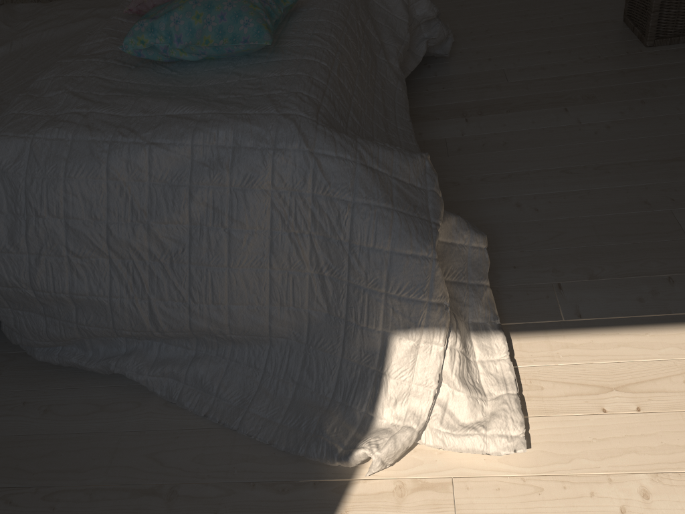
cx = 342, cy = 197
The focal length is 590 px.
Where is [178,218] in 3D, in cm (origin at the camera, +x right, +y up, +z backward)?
(-32, -4, -115)

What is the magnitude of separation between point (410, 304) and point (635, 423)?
46 centimetres

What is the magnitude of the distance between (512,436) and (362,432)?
270 mm

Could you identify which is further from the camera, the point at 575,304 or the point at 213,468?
the point at 575,304

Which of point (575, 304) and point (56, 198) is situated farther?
point (575, 304)

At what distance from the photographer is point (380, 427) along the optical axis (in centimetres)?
110

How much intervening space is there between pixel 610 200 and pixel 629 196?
0.05 metres

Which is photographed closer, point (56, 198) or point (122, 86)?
point (56, 198)

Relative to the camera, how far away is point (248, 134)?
3.69 ft

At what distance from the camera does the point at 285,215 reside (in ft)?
3.72

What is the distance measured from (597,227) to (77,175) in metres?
1.20

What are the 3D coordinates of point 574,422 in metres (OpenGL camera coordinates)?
(0.42, -0.41, -1.08)

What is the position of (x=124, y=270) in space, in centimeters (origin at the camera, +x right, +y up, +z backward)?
(-44, -15, -118)

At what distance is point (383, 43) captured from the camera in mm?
1874

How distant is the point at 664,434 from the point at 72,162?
120 centimetres

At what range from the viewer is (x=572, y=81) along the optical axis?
6.80 feet

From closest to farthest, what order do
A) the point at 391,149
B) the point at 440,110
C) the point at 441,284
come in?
the point at 441,284
the point at 391,149
the point at 440,110

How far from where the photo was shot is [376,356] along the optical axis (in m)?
1.13

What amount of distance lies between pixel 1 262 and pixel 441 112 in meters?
1.41

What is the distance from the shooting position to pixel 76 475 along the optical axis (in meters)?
1.16

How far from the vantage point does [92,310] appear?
121 cm

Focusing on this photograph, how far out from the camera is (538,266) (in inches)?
55.2

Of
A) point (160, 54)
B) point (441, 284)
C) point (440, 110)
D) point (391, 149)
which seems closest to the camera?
point (441, 284)
